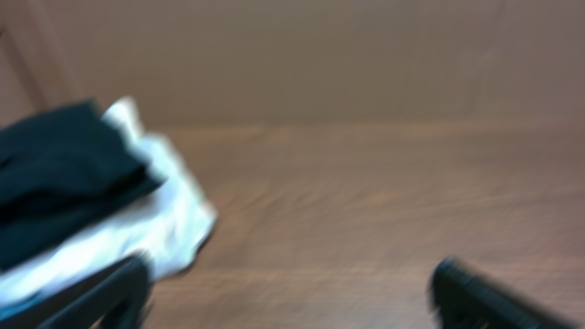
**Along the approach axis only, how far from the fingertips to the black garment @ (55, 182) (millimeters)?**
Roughly 138 mm.

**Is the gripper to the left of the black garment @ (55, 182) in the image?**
no

